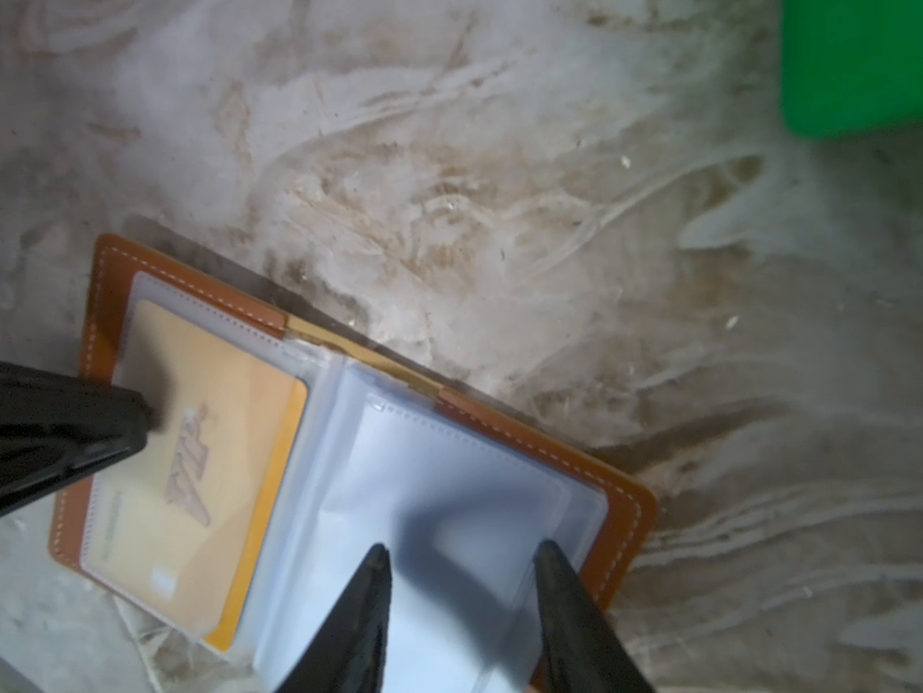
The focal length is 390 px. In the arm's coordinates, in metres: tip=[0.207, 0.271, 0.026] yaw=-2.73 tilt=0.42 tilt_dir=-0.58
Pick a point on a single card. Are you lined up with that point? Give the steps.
Single card: at (206, 468)
Going straight down, the gripper lands at: (462, 556)
Offset right in the image ≈ -0.073 m
Offset up in the image ≈ 0.016 m
Image right, in the arm's axes = (cos(yaw), sin(yaw)) = (cos(-2.73), sin(-2.73)) = (-0.916, -0.400)
Image up, in the arm's axes = (-sin(yaw), cos(yaw)) = (0.400, -0.916)
Move = offset right × image right + offset up × image up = -0.073 × (-0.916, -0.400) + 0.016 × (0.400, -0.916) = (0.073, 0.015) m
Goal = tip + move = (0.207, 0.271) + (0.073, 0.015) = (0.280, 0.286) m
Length of the move = √(0.073² + 0.015²) = 0.075 m
Lined up (within 0.02 m)? 0.075 ≥ 0.02, so no
